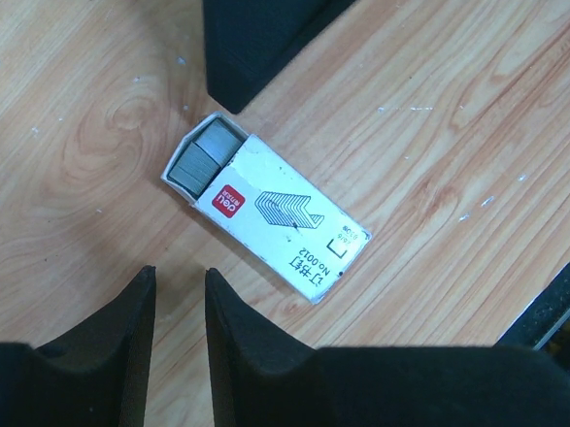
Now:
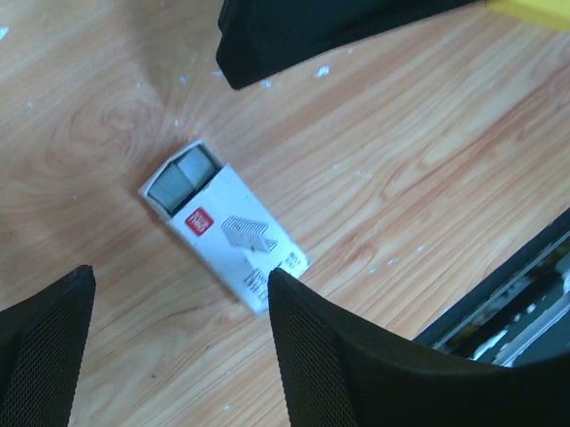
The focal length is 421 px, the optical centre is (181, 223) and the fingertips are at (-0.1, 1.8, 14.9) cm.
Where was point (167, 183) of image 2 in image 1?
[188, 164]
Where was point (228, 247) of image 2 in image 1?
[267, 227]
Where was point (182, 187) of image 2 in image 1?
[205, 166]
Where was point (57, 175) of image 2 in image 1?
[76, 192]
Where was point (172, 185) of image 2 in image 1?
[193, 165]
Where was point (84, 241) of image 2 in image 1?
[119, 254]
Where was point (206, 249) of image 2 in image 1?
[241, 232]
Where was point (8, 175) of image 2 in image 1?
[29, 203]
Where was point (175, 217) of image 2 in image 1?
[201, 198]
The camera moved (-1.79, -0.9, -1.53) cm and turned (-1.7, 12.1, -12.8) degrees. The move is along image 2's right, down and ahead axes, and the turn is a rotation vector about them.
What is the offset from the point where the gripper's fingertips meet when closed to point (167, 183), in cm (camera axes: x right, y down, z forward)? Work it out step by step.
Match in image 1: (188, 164)
Lens distortion: small
With the camera's turn undone = (188, 164) rotated by (1.7, -12.1, 12.8) degrees = (113, 143)
Parallax in x = 113 - 167 = -54 px
Pixels from centre = 113 - 181 = -68 px
Depth = (focal length * move right - pixels from centre * move ahead) / parallax = (421 * (-1.79) - (-68) * (-1.53)) / (-54) = (-753.59 - 104.04) / (-54) = -857.63 / (-54) = 15.9 cm
Right of the camera = (x - centre x) * depth / focal length = (167 - 181) * 15.9 / 421 = -0.5 cm
Down from the camera = (y - centre y) * depth / focal length = (183 - 223) * 15.9 / 421 = -1.5 cm
From the fingertips = (right, down, depth) - fingertips = (-0.5, -1.5, 15.9) - (-0.1, 1.8, 14.9) = (-0.4, -3.3, 1.0) cm
If I closed now, would that point be between the fingertips? no
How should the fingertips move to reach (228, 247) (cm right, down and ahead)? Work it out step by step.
Match in image 1: (267, 227)
Lens distortion: small
With the camera's turn undone = (267, 227) rotated by (1.7, -12.1, 12.8) degrees = (176, 223)
Parallax in x = 176 - 228 = -52 px
Pixels from centre = 176 - 181 = -5 px
Depth = (focal length * move right - pixels from centre * move ahead) / parallax = (421 * (-1.79) - (-5) * (-1.53)) / (-52) = (-753.59 - 7.65) / (-52) = -761.24 / (-52) = 14.6 cm
Right of the camera = (x - centre x) * depth / focal length = (228 - 181) * 14.6 / 421 = 1.6 cm
Down from the camera = (y - centre y) * depth / focal length = (247 - 223) * 14.6 / 421 = 0.8 cm
From the fingertips = (right, down, depth) - fingertips = (1.6, 0.8, 14.6) - (-0.1, 1.8, 14.9) = (1.7, -1.0, -0.3) cm
If I closed now, would that point be between the fingertips? maybe
